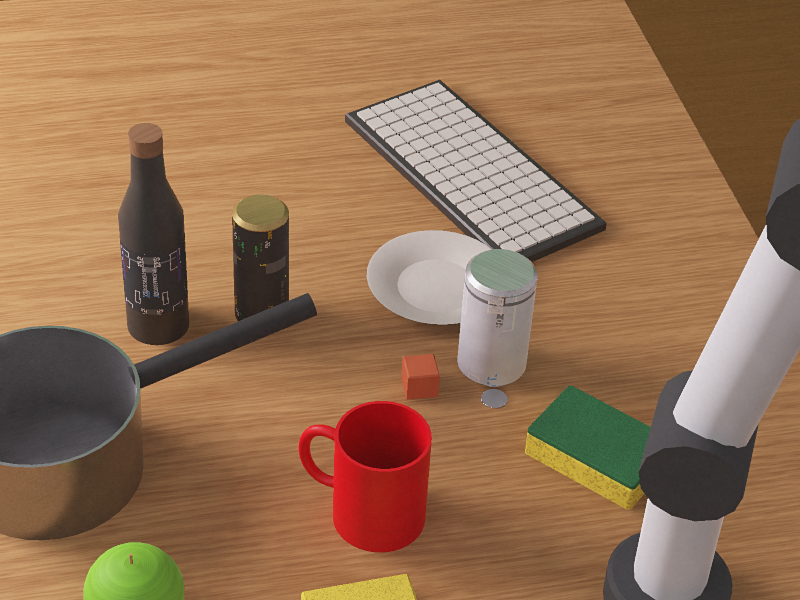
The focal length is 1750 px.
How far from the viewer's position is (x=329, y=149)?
1.919 m

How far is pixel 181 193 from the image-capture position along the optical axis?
1.852 m

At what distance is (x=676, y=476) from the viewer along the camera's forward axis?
4.316 ft

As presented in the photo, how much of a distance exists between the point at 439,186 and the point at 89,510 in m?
0.561

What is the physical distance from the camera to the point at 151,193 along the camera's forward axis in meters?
1.572

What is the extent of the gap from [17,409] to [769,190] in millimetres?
1680

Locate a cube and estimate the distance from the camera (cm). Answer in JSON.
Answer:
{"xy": [420, 376], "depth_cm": 162.1}

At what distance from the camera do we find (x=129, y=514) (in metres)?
1.521

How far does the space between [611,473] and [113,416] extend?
455 millimetres

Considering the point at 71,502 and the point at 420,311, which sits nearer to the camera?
the point at 71,502

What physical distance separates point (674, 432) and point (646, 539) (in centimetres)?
13.6

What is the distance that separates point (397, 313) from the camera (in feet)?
5.585

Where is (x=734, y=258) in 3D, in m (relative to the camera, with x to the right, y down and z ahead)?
(0.346, -0.043, 1.812)

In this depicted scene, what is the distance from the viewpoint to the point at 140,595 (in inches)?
54.12

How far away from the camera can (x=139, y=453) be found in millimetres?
1527

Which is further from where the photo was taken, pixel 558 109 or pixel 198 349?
pixel 558 109

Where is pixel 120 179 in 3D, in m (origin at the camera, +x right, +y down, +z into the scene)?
(-0.298, -0.128, 1.865)

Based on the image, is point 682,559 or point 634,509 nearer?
point 682,559

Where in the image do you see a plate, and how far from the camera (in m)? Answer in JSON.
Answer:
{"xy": [423, 274], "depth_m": 1.766}
